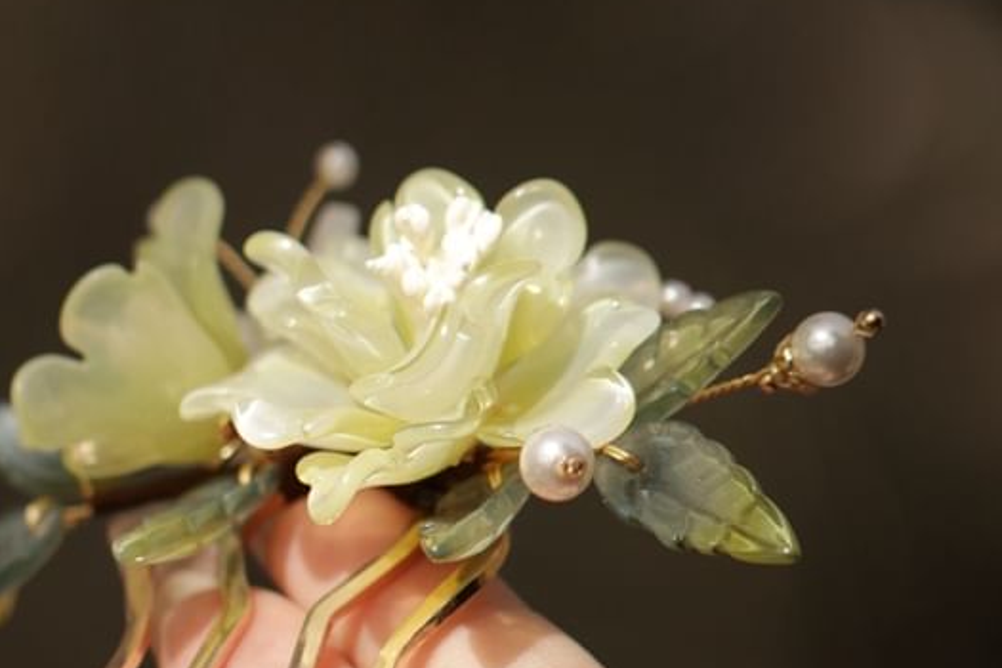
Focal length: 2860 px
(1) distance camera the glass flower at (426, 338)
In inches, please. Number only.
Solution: 8.9
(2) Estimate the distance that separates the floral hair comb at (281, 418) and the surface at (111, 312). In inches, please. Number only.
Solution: 0.8
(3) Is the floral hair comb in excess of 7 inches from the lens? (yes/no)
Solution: yes
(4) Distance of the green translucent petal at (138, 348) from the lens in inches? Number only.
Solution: 9.6
